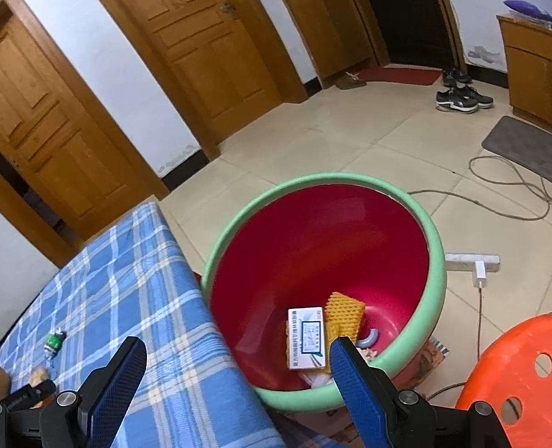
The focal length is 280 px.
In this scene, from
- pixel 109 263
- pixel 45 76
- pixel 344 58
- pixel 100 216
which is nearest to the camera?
pixel 109 263

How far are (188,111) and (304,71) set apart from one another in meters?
1.013

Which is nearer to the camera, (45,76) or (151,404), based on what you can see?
(151,404)

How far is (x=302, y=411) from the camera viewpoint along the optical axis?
0.160m

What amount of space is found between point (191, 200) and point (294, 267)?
1378mm

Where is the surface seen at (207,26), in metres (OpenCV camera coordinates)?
(-0.440, -1.518, 1.705)

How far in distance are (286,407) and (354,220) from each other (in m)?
0.229

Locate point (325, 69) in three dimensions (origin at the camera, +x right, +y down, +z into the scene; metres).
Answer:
(0.450, -1.326, 2.135)

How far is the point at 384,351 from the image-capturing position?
157 mm

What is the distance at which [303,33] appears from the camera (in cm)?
189.1

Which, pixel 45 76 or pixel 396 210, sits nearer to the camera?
pixel 396 210

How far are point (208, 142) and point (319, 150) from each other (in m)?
0.830

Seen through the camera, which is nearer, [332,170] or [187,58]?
[332,170]

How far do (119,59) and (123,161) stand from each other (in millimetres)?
750

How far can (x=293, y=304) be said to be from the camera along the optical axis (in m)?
0.413

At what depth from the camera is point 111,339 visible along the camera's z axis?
248mm

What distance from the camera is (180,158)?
1.824 meters

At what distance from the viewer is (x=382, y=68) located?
2221 mm

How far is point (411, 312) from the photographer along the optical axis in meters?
0.365

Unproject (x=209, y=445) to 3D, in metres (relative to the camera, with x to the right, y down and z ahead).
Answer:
(-0.040, 0.144, 0.140)

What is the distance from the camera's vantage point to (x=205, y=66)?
1843mm

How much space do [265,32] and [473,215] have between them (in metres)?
1.867

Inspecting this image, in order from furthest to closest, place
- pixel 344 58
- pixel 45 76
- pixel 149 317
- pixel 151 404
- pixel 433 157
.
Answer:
1. pixel 344 58
2. pixel 45 76
3. pixel 433 157
4. pixel 149 317
5. pixel 151 404
